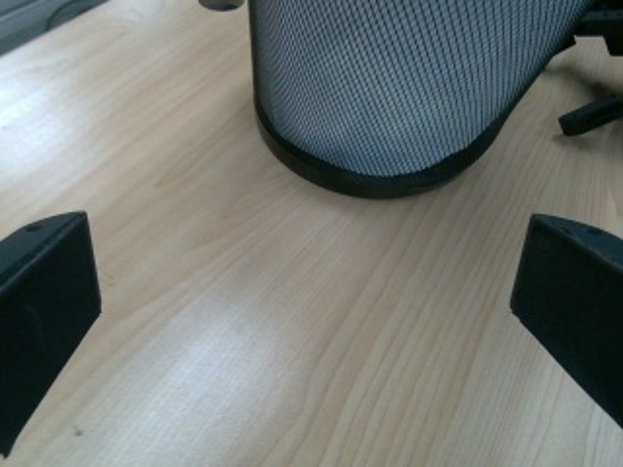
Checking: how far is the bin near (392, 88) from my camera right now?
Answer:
Along the camera's viewing axis, the bin near (392, 88) is 24.2cm out.
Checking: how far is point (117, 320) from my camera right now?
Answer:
Along the camera's viewing axis, point (117, 320) is 23.9cm out.
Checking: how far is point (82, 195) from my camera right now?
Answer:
Along the camera's viewing axis, point (82, 195) is 28.3cm out.
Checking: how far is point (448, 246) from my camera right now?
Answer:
Along the camera's viewing axis, point (448, 246) is 29.8cm out.
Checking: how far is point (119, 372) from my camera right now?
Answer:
Along the camera's viewing axis, point (119, 372) is 22.3cm out.
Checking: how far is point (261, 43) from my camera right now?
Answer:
Along the camera's viewing axis, point (261, 43) is 27.3cm out.
